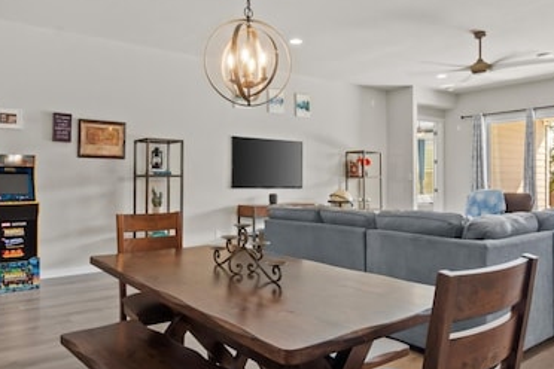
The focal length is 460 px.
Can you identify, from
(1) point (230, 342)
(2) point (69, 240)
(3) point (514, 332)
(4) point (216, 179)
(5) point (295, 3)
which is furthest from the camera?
(4) point (216, 179)

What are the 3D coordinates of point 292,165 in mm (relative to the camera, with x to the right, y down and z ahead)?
(248, -278, 7119)

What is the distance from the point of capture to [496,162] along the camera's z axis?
27.3 ft

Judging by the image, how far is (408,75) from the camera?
7.22 meters

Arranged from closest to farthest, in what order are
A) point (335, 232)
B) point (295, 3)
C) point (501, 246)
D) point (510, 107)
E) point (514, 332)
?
1. point (514, 332)
2. point (501, 246)
3. point (335, 232)
4. point (295, 3)
5. point (510, 107)

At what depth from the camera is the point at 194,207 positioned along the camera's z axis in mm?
6157

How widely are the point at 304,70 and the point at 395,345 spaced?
5580 mm

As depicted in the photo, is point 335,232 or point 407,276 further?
point 335,232

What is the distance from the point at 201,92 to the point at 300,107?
1718 millimetres

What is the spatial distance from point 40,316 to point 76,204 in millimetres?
1867

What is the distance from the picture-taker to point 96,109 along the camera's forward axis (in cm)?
540

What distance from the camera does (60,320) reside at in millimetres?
3507

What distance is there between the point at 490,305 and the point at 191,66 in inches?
222

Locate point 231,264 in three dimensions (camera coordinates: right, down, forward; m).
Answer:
(-0.21, 0.37, 2.10)

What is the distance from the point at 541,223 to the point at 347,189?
4931 mm

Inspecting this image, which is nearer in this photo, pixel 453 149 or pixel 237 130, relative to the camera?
pixel 237 130

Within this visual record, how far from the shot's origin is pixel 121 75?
5587mm

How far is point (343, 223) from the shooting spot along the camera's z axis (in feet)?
11.5

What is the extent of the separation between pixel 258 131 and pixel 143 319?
4741mm

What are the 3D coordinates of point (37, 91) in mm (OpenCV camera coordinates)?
(-2548, -987, 5046)

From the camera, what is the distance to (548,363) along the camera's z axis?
265 centimetres

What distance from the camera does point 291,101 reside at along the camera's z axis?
717 centimetres
